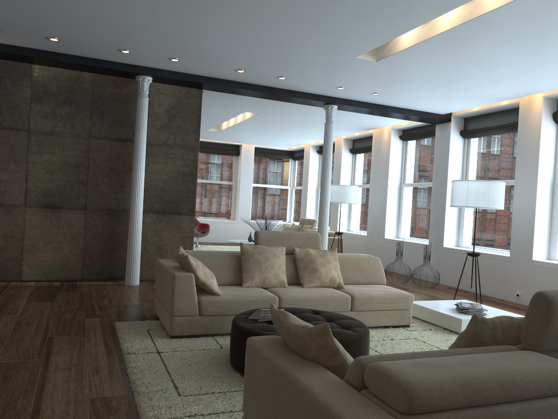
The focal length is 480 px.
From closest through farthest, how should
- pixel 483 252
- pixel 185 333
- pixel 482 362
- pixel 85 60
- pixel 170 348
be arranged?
pixel 482 362, pixel 170 348, pixel 185 333, pixel 85 60, pixel 483 252

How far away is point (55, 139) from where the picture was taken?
21.5ft

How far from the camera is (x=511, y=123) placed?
761 cm

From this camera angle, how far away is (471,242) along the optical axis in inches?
332

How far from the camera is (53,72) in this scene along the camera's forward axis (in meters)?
6.51

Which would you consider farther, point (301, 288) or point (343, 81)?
point (343, 81)

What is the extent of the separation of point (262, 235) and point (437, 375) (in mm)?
3705

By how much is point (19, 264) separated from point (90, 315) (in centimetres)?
218

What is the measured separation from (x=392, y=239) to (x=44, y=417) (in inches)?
323

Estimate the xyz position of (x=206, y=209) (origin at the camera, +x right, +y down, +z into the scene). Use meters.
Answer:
(-2.19, 0.01, 14.63)

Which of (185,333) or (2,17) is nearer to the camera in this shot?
(185,333)

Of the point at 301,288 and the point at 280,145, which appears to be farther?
the point at 280,145

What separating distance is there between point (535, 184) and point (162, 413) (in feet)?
20.3

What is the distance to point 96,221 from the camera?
6.78m

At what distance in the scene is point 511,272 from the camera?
7.21 metres

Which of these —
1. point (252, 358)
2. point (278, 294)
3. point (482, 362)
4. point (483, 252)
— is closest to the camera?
point (482, 362)

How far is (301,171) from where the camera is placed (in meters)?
15.2

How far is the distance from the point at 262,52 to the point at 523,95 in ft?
12.7

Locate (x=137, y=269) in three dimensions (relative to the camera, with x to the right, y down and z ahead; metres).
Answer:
(-1.97, 0.84, 6.72)

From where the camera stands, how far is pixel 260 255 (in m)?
4.97

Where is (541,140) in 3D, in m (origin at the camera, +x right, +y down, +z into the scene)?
(3.75, -0.98, 6.89)

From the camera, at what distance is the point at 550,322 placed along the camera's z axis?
1.98 metres

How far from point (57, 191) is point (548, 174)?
6914mm
